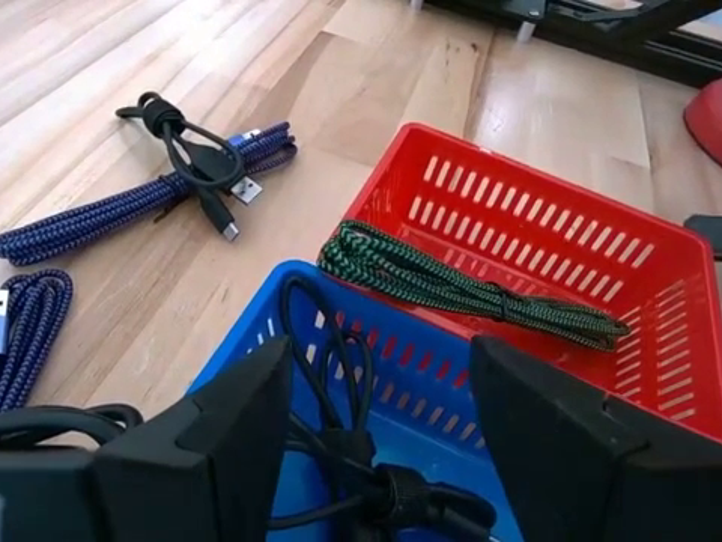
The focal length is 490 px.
**Picture-wise, does getting the red basket at (528, 232) to the blue basket at (429, 438) require moving it down or up?**
Down.

**For the gripper to distance itself from the blue basket at (429, 438), does it need to move left or right?**
Left.

**To be centred horizontally in the shot, must the red basket at (528, 232) move to the right or to the left?**
Left.

**Does a forward move of 60 mm take the gripper's fingertips past the blue basket at (429, 438)?**
No.

